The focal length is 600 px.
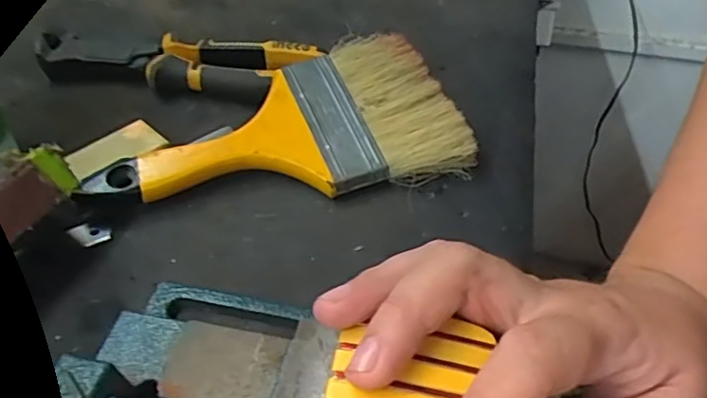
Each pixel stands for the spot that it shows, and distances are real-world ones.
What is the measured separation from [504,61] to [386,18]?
106mm

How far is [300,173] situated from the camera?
0.35 meters

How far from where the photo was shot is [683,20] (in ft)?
2.95

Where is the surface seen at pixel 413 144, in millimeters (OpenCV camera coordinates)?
(36, -32, 356)

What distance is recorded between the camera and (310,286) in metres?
0.31

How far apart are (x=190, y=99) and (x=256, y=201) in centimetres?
10.8

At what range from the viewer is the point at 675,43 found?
2.999 feet

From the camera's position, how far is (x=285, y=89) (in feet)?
1.20

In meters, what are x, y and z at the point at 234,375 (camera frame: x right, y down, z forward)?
(-0.049, 0.072, 0.244)

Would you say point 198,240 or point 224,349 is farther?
point 198,240

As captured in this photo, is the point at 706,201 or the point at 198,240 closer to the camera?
the point at 706,201

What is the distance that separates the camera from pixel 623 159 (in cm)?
104.3

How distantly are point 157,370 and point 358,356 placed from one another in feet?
0.33

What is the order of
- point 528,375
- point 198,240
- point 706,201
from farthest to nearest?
point 198,240 → point 706,201 → point 528,375

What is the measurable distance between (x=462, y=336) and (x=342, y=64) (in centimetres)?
22.2

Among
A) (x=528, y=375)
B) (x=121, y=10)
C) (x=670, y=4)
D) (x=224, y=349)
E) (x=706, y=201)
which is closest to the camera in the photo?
(x=528, y=375)

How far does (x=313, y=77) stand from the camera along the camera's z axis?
37.9 centimetres

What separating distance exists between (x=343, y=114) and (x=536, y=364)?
218 mm

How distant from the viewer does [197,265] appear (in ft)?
1.05

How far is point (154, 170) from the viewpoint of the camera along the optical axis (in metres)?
0.34

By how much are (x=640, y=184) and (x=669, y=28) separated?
0.31m

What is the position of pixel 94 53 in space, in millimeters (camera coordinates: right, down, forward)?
(-182, -102, 419)

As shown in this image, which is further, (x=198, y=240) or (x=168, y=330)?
(x=198, y=240)
